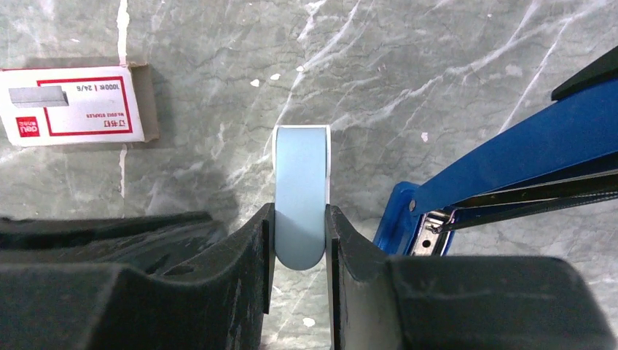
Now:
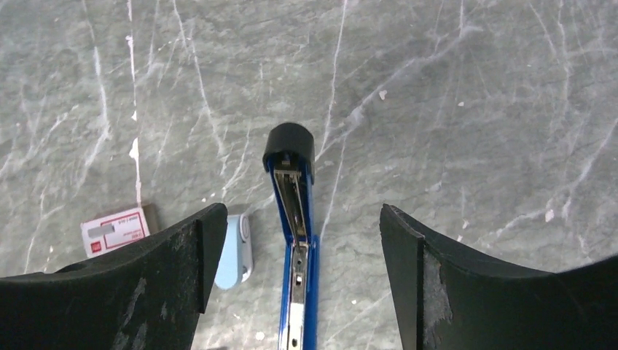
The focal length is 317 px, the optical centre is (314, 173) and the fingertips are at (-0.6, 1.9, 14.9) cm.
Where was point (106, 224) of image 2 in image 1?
[49, 86]
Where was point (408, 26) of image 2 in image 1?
out of view
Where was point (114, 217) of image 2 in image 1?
[69, 76]
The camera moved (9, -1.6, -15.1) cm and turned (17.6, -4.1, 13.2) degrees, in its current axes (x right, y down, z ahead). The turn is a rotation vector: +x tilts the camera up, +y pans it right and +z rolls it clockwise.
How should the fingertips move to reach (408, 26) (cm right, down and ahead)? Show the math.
Same point in image 1: out of view, so can't triangulate
Depth ≈ 31.7 cm
Right of the camera = (x − centre x) × depth / focal length = (408 − 314) × 31.7 / 317 = 9.4 cm
Down from the camera = (y − centre y) × depth / focal length = (26 − 173) × 31.7 / 317 = -14.7 cm
Offset = (right, down, depth) − fingertips = (9.4, -14.7, 31.7) − (-0.6, 1.9, 14.9) = (10.0, -16.6, 16.8) cm
If I closed now, would that point be between the fingertips? no
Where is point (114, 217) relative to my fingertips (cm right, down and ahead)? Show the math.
Same point in image 1: (69, 76)
Lens distortion: small, but the parallax is too slight for a reliable depth
Depth ≈ 31.1 cm
Right of the camera ≈ -19.8 cm
Down from the camera ≈ 4.4 cm
Offset = (right, down, depth) − fingertips = (-19.8, 4.4, 31.1) − (-0.6, 1.9, 14.9) = (-19.2, 2.5, 16.2) cm
If I closed now, would that point be between the fingertips? no
